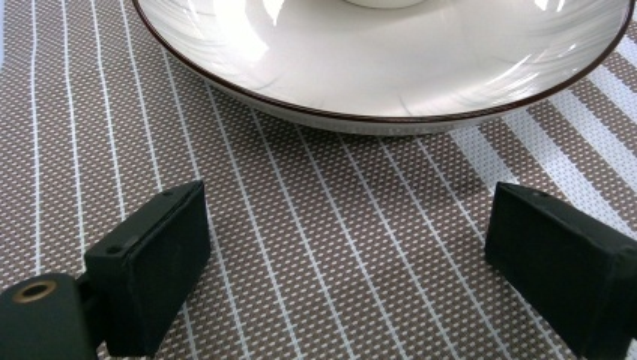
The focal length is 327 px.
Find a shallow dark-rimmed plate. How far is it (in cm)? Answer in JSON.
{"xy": [375, 68], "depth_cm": 12.5}
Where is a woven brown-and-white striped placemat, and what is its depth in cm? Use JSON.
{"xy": [300, 225], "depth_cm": 10.2}
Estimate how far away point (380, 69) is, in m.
0.12
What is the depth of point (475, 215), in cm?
10.4
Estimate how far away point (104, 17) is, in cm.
14.7
